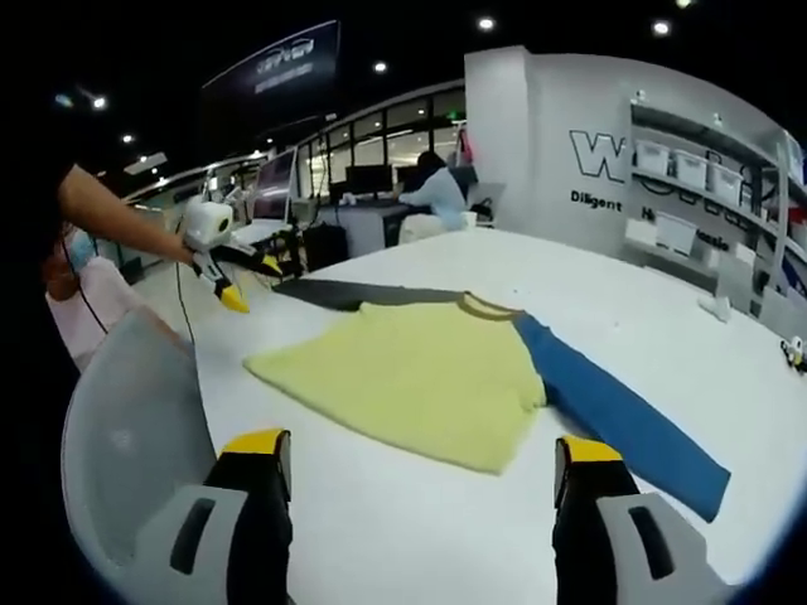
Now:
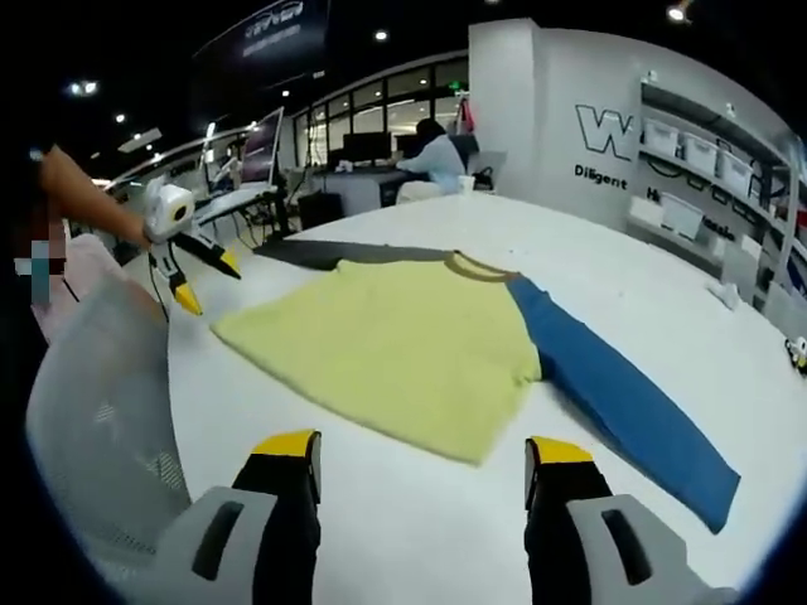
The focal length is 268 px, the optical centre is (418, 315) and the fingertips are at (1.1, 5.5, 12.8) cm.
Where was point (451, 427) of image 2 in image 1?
[474, 446]
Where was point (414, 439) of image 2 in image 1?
[444, 456]
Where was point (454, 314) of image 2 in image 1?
[469, 351]
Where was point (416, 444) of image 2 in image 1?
[446, 460]
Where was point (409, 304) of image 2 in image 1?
[428, 343]
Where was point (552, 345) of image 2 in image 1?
[556, 375]
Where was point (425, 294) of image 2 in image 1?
[442, 334]
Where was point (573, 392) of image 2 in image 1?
[575, 415]
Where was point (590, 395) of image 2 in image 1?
[590, 417]
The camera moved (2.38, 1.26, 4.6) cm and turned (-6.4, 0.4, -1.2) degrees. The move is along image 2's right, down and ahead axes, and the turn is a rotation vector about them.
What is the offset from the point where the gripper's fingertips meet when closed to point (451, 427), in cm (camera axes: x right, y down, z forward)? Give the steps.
Same point in image 1: (474, 446)
Lens distortion: too large to triangulate
Depth ≈ 19.6 cm
Right of the camera ≈ 2.6 cm
Down from the camera ≈ 8.9 cm
From the fingertips = (right, down, depth) - fingertips = (2.6, 8.9, 19.6) - (1.1, 5.5, 12.8) = (1.5, 3.4, 6.8) cm
If I closed now, would that point be between the fingertips? no
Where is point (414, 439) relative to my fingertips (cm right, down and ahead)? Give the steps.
Same point in image 1: (444, 456)
Lens distortion: too large to triangulate
Depth ≈ 18.9 cm
Right of the camera ≈ -0.3 cm
Down from the camera ≈ 9.5 cm
From the fingertips = (right, down, depth) - fingertips = (-0.3, 9.5, 18.9) - (1.1, 5.5, 12.8) = (-1.4, 4.0, 6.1) cm
If I closed now, would that point be between the fingertips? no
